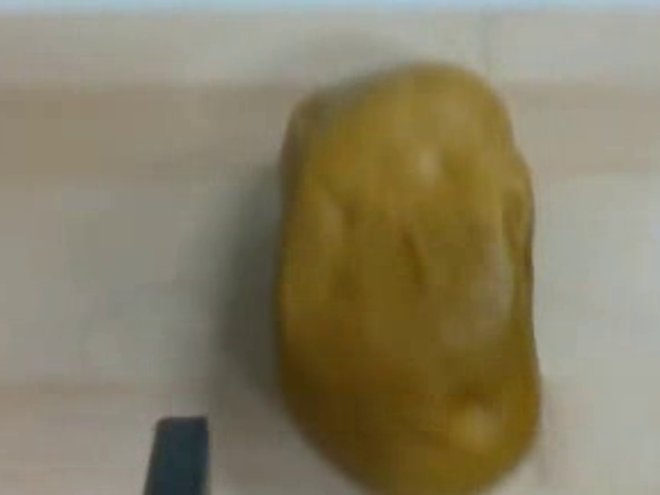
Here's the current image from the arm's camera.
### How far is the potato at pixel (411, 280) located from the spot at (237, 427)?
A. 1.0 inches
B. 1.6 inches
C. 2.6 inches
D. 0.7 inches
C

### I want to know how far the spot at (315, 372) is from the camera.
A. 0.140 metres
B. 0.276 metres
B

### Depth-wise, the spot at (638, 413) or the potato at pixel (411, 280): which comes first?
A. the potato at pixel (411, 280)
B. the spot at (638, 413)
A

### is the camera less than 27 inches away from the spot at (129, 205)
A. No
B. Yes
B

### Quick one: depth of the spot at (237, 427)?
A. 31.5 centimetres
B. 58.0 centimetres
A

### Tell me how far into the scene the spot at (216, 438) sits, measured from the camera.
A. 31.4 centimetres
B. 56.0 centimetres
A

